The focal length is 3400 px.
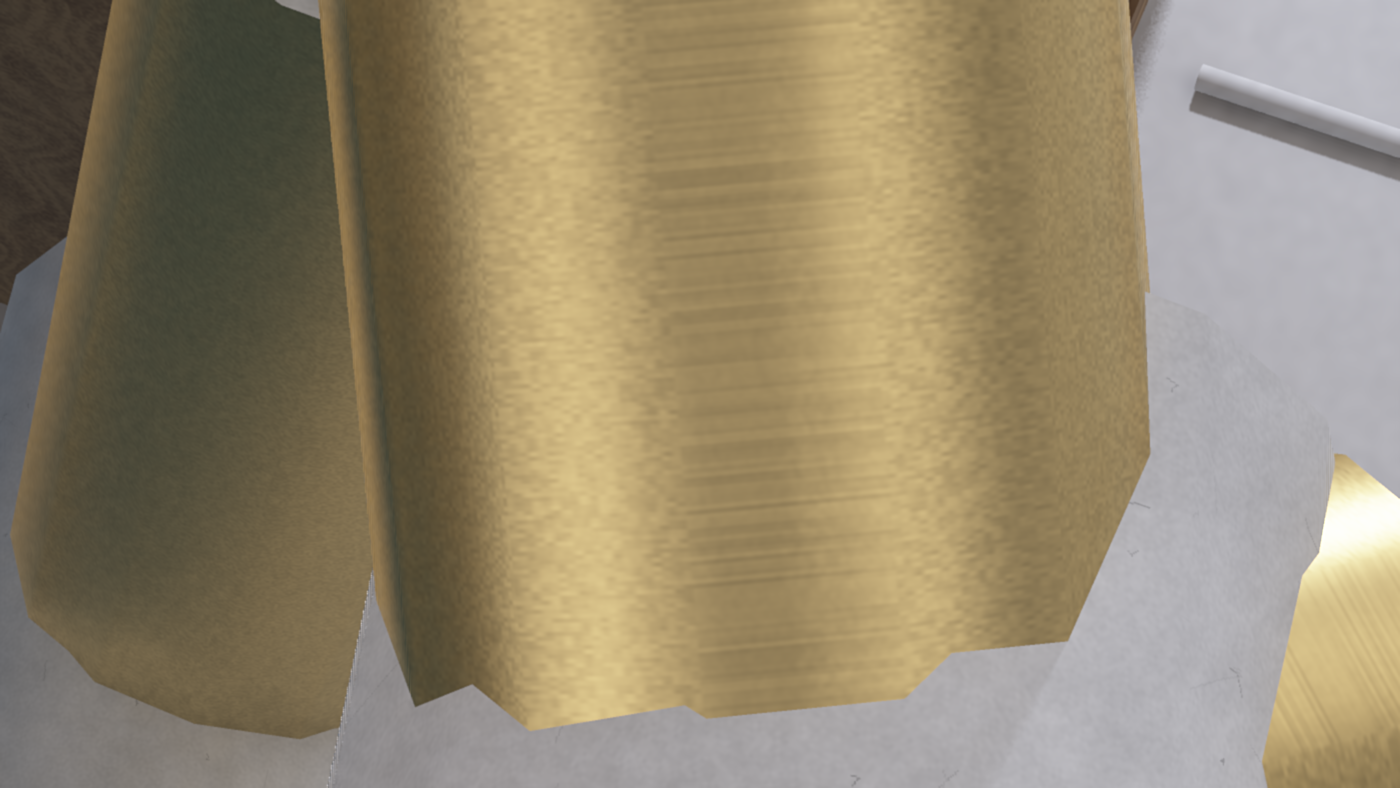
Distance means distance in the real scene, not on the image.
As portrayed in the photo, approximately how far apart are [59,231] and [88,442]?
26.7 cm

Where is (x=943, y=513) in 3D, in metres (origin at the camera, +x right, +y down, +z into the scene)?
(0.023, 0.011, 0.323)

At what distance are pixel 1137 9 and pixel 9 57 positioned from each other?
0.29 meters

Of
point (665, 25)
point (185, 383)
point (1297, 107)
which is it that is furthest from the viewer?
point (1297, 107)

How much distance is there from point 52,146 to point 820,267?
1.519 ft

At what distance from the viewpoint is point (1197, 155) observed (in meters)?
0.85

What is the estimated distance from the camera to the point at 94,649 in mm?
579

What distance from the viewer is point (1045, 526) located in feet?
1.08

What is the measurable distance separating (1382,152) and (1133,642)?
0.54 m

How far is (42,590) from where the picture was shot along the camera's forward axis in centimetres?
58.5

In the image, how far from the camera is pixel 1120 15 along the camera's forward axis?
13.51 inches

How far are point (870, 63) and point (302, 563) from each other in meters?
0.23

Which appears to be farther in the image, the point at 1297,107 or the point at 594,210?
the point at 1297,107

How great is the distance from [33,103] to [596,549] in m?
0.44

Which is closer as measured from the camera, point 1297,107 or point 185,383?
point 185,383

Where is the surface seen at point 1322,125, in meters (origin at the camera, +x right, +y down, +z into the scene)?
(0.155, -0.067, 0.849)

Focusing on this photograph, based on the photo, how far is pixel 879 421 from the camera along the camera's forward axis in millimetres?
319

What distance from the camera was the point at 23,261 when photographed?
0.81 metres

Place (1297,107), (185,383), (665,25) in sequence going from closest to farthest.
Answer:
(665,25) → (185,383) → (1297,107)

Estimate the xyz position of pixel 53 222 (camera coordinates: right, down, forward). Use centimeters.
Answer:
(-14.9, -4.0, 78.5)

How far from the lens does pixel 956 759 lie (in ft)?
1.05

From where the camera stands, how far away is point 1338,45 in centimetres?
86.6
